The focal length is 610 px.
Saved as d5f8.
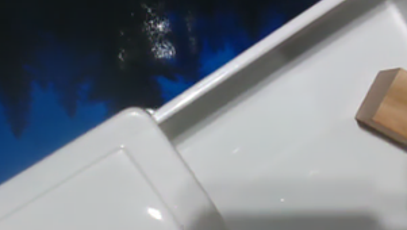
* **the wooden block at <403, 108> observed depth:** 30 centimetres.
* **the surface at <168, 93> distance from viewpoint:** 43 centimetres.
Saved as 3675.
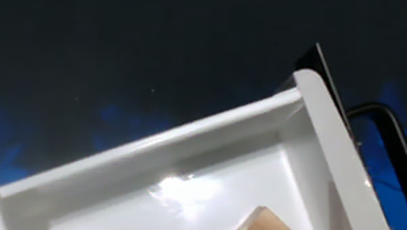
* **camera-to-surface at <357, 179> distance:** 26 centimetres.
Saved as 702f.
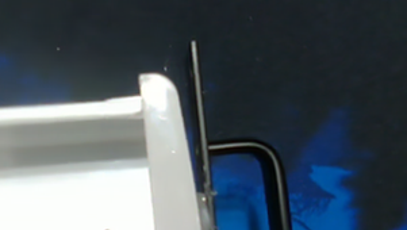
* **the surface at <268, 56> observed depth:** 37 centimetres.
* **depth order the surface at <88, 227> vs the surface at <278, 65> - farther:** The surface at <278, 65>.
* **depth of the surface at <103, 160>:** 27 centimetres.
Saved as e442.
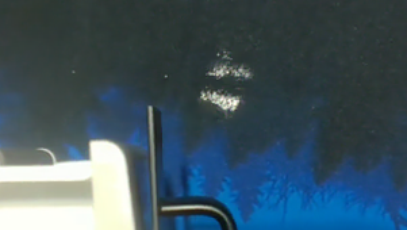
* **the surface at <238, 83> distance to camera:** 38 centimetres.
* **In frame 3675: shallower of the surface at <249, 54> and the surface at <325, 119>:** The surface at <325, 119>.
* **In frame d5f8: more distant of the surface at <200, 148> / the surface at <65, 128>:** The surface at <65, 128>.
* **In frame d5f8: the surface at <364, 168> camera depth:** 33 centimetres.
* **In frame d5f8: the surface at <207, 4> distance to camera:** 43 centimetres.
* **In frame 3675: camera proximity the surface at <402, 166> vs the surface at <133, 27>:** The surface at <402, 166>.
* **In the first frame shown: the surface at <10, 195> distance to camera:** 22 centimetres.
